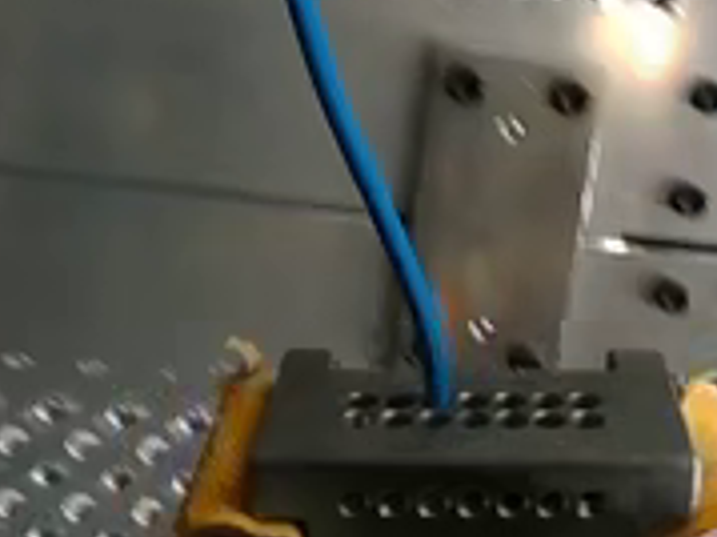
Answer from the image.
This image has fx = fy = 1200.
true distance the surface at (38, 330) to the surface at (242, 222) (centimetres): 6.6
the surface at (110, 170) depth (centimetres): 34.1
the surface at (38, 330) camera distance (centimetres): 35.4
the surface at (602, 298) depth (centimetres): 36.2
